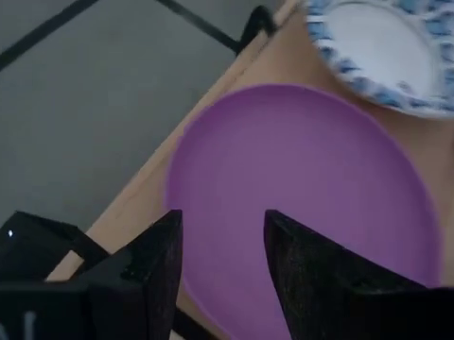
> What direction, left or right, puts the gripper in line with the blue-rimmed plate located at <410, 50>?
right
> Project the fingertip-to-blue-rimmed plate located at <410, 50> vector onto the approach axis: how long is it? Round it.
around 9 inches
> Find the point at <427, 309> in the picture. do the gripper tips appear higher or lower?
higher
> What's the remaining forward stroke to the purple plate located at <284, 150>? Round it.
around 5 inches
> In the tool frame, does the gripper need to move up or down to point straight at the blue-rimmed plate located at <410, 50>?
up
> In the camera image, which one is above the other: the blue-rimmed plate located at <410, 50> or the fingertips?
the blue-rimmed plate located at <410, 50>
